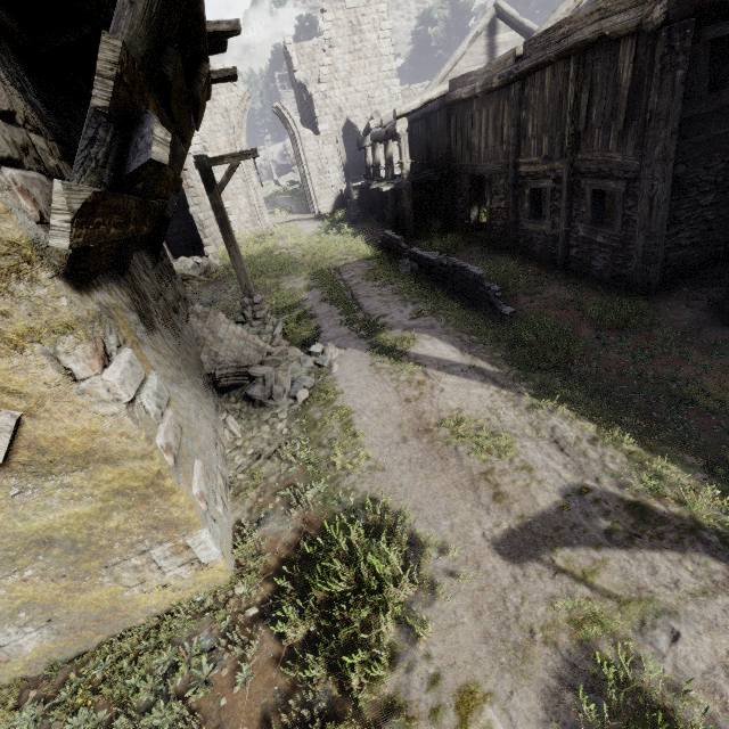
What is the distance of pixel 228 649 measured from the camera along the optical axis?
3953mm

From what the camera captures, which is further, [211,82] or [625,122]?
[625,122]

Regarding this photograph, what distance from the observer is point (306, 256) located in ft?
55.1

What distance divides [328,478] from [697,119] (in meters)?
10.4

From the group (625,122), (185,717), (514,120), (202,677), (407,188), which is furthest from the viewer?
(407,188)

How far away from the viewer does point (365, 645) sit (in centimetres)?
371

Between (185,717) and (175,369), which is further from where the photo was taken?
(175,369)

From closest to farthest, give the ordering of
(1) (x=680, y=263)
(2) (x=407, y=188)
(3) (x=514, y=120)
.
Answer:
(1) (x=680, y=263) < (3) (x=514, y=120) < (2) (x=407, y=188)

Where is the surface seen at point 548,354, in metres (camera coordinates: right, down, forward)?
(3.50, -0.18, 6.93)

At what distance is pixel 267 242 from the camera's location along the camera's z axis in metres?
21.0

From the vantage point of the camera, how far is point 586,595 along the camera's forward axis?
3627mm

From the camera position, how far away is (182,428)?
4.73m

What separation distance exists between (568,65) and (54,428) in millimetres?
12674

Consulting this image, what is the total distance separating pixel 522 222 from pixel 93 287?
12435mm

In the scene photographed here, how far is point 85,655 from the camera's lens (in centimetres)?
420

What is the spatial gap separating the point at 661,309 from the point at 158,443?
9.88 meters

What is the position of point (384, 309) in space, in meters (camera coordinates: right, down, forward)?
(0.58, -1.61, 10.60)

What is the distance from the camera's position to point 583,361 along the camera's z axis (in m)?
7.01

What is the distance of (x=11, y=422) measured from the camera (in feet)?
9.93

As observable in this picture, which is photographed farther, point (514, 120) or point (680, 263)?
point (514, 120)

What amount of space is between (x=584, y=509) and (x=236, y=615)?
4.28m

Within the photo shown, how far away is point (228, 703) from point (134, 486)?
230 centimetres

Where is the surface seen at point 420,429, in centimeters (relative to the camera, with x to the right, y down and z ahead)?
(94, 110, 610)
